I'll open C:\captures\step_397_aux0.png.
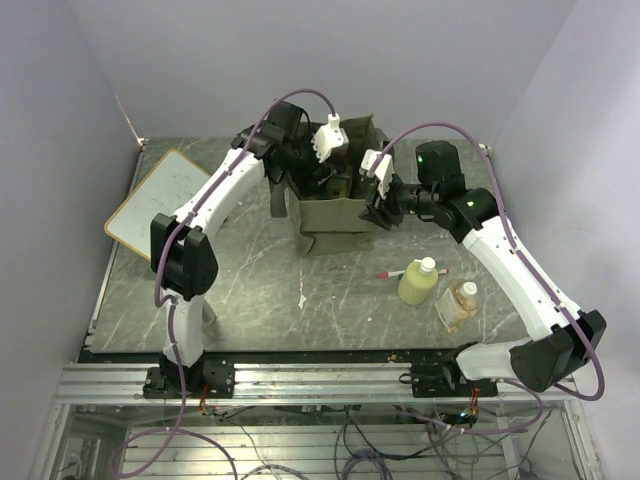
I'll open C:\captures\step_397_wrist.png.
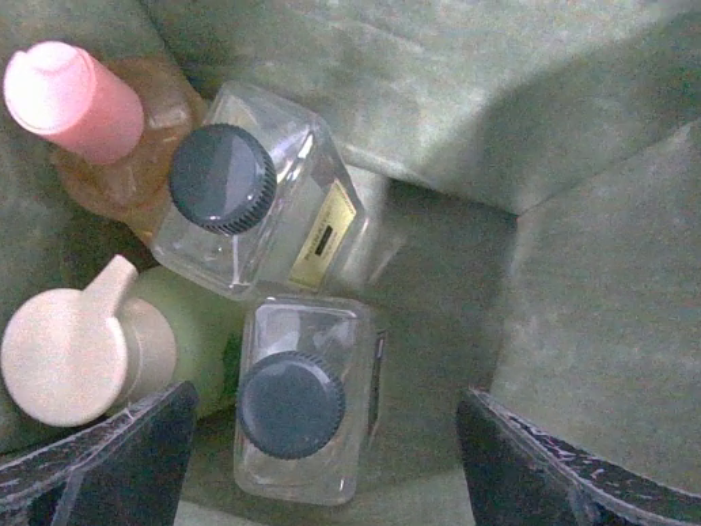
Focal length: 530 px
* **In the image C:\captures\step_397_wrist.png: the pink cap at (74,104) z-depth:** 16.1 centimetres
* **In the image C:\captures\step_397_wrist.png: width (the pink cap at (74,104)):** 2.9 centimetres
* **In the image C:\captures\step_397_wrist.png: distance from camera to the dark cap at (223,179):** 17.7 centimetres
